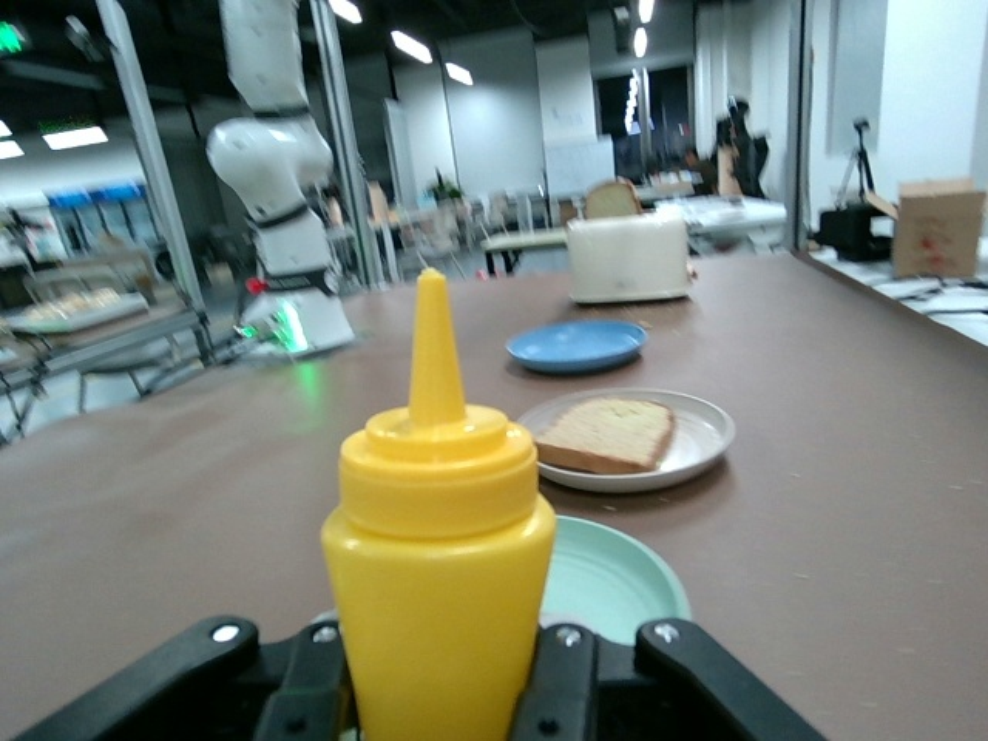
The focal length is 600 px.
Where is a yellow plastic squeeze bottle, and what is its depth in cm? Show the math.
Location: (437, 573)
Edges: (339, 494), (555, 534)
Span in the image = √((555 − 339)² + (534 − 494)²) = 220 px
Physical span ≈ 3.7 cm
Distance = focal length × physical span ÷ span in the image = 600 × 3.7 ÷ 220 = 10.1 cm
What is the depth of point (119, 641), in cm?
38.3
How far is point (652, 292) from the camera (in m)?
1.134
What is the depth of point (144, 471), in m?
0.648
